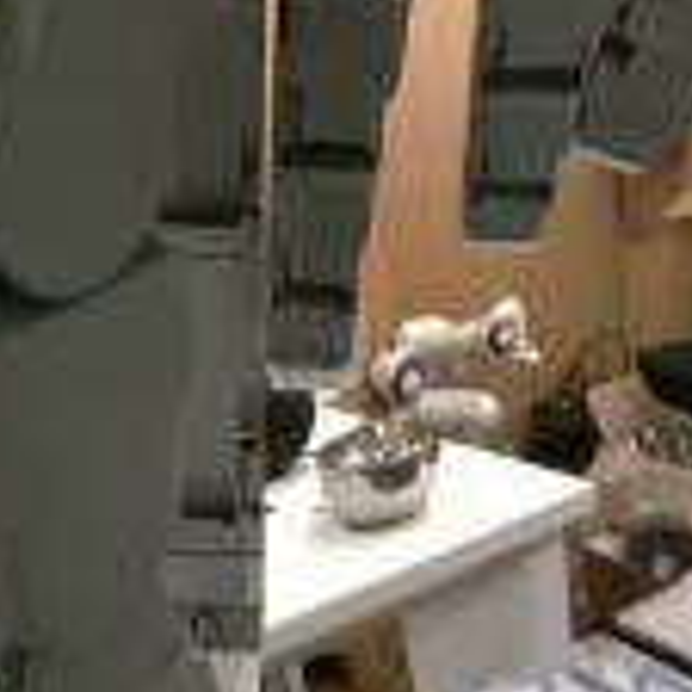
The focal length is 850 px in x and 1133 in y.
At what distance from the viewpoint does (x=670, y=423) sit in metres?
2.452

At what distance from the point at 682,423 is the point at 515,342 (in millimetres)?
594

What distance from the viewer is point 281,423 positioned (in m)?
0.918

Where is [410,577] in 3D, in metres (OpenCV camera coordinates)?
(0.050, 0.135, 0.645)

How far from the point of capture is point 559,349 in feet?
10.752

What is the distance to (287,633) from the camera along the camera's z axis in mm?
601

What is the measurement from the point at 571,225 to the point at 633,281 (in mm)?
285

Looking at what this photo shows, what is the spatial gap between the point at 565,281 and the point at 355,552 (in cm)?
274.4

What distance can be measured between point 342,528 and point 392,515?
0.160 ft

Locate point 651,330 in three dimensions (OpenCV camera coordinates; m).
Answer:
(1.144, -0.037, 3.220)

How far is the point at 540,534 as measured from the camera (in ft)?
2.279

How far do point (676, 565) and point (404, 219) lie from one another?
136.9 centimetres

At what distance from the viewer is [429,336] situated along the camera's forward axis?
2.688 meters

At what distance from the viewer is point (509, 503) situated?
0.716 metres

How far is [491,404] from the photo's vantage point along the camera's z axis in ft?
8.835

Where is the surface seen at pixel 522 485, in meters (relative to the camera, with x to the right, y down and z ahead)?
(0.156, 0.094, 0.753)

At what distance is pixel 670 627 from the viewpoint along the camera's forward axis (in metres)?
0.351
